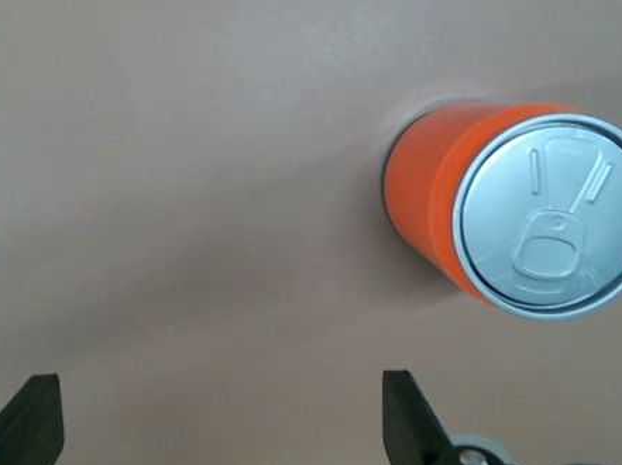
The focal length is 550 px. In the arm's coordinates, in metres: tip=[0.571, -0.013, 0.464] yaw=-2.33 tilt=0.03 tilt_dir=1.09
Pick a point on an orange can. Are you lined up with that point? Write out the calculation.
Orange can: at (532, 200)
Where the gripper would land: (258, 181)
Offset right in the picture: about 0.221 m
Offset up in the picture: about 0.008 m (measured parallel to the ground, though from here the point appears below the landing spot)
Picture right, in the arm's axes = (cos(yaw), sin(yaw)) = (cos(-2.33), sin(-2.33)) = (-0.688, -0.725)
Picture up, in the arm's axes = (-sin(yaw), cos(yaw)) = (0.725, -0.688)
Move = offset right * picture right + offset up * picture up = 0.221 * (-0.688, -0.725) + 0.008 * (0.725, -0.688) = (-0.146, -0.166) m
Goal = tip + move = (0.571, -0.013) + (-0.146, -0.166) = (0.425, -0.179) m
Distance to move = sqrt((-0.146)^2 + (-0.166)^2) = 0.221 m
Lined up (within 0.02 m)? 0.221 >= 0.02, so no
